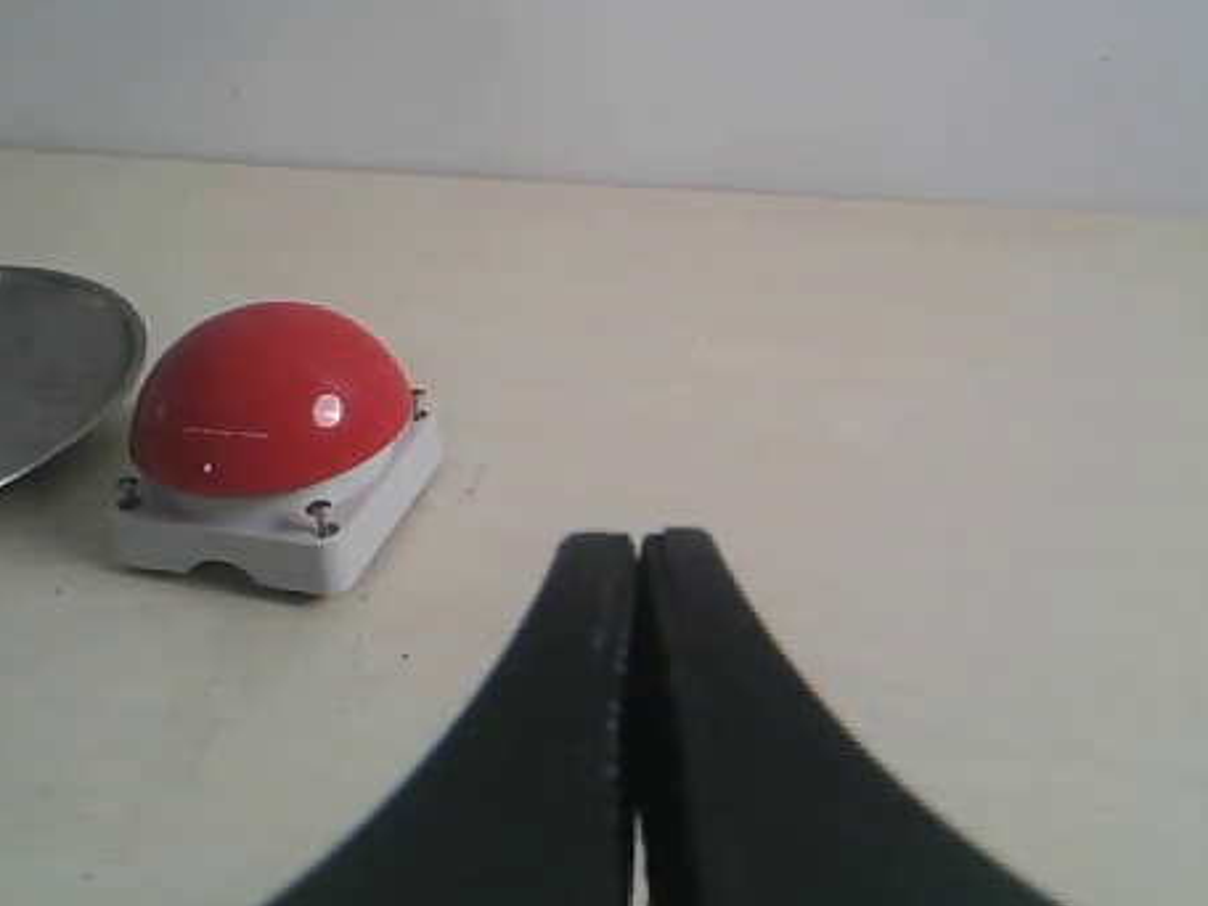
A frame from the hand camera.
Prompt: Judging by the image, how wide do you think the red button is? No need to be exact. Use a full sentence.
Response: Width-wise, the red button comes in at 9 cm.

